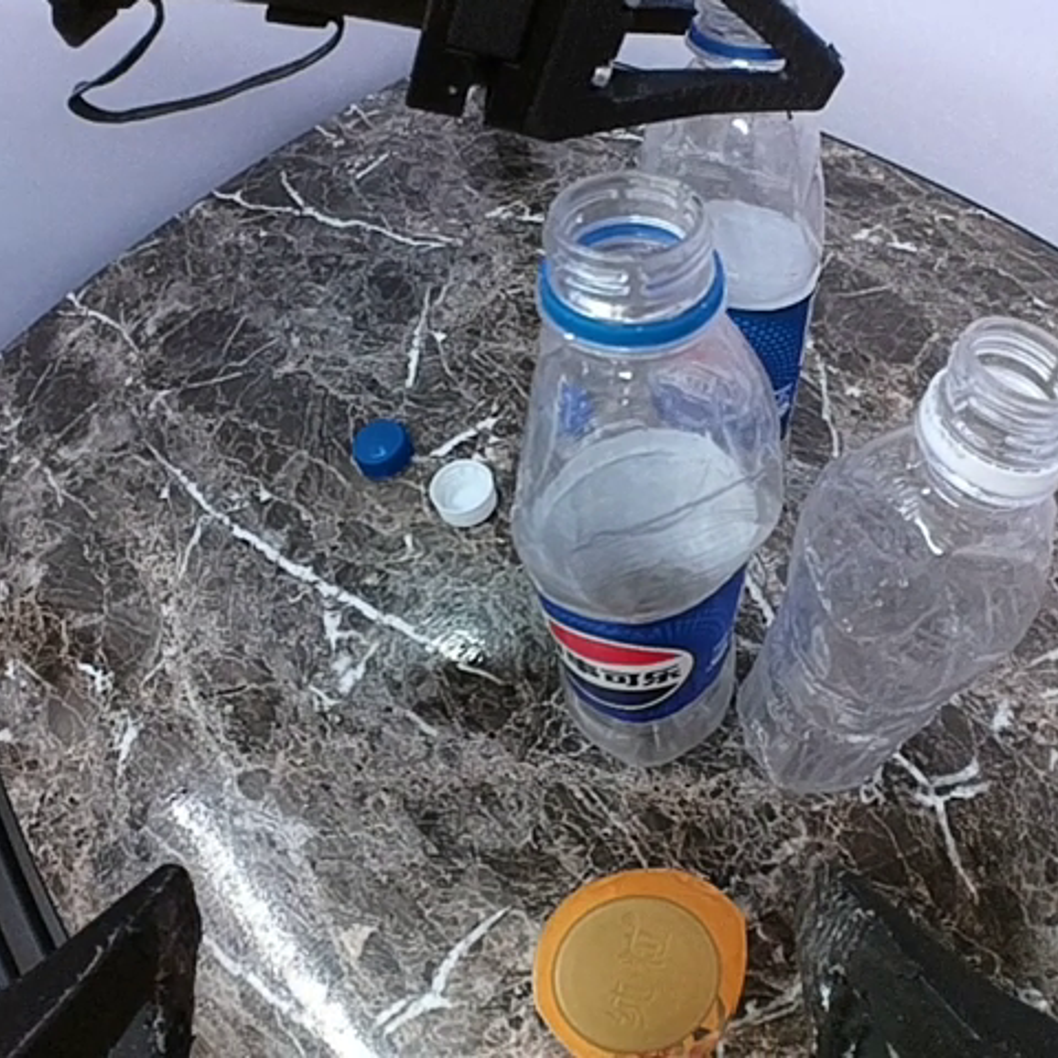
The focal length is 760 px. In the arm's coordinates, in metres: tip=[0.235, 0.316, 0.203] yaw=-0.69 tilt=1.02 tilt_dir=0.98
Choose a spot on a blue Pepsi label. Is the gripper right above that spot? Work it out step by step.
Blue Pepsi label: at (635, 673)
Where the gripper would land: (554, 934)
Gap right in the picture: about 0.023 m
Gap up in the picture: about 0.068 m
Picture right, in the arm's axes = (cos(yaw), sin(yaw)) = (cos(-0.69), sin(-0.69)) = (0.771, -0.637)
Picture up, in the arm's axes = (-sin(yaw), cos(yaw)) = (0.637, 0.771)
Move = gap right * picture right + gap up * picture up = 0.023 * (0.771, -0.637) + 0.068 * (0.637, 0.771) = (0.061, 0.038) m
New position = tip + move = (0.235, 0.316) + (0.061, 0.038) = (0.296, 0.354) m
Distance to move = sqrt(0.061^2 + 0.038^2) = 0.072 m
Lined up (within 0.02 m)? 0.072 >= 0.02, so no
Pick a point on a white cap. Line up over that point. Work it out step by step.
White cap: at (463, 486)
Where the gripper would land: (554, 934)
Gap right in the picture: about -0.048 m
Gap up in the picture: about 0.209 m
Picture right, in the arm's axes = (cos(yaw), sin(yaw)) = (cos(-0.69), sin(-0.69)) = (0.771, -0.637)
Picture up, in the arm's axes = (-sin(yaw), cos(yaw)) = (0.637, 0.771)
Move = gap right * picture right + gap up * picture up = -0.048 * (0.771, -0.637) + 0.209 * (0.637, 0.771) = (0.096, 0.192) m
New position = tip + move = (0.235, 0.316) + (0.096, 0.192) = (0.331, 0.508) m
Distance to move = sqrt(0.096^2 + 0.192^2) = 0.215 m
Lined up before moving (within 0.02 m)? 0.215 >= 0.02, so no
